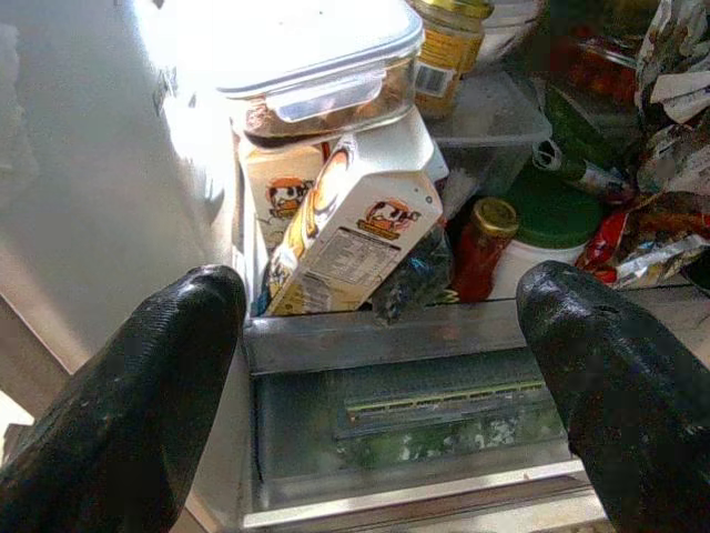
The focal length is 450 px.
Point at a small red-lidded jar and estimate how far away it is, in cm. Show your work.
Location: (484, 243)
Edges: (458, 240), (500, 258)
Span in pixels = √((500 − 458)² + (258 − 240)²) = 46 px
Physical span ≈ 3.8 cm
Distance = focal length × physical span ÷ span in pixels = 450 × 3.8 ÷ 46 = 37.2 cm
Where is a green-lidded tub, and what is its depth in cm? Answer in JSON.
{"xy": [567, 217], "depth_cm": 38.0}
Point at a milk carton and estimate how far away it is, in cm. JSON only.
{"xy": [348, 228], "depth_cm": 31.4}
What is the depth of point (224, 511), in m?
0.340
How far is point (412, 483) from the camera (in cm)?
41.6
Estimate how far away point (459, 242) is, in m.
0.382
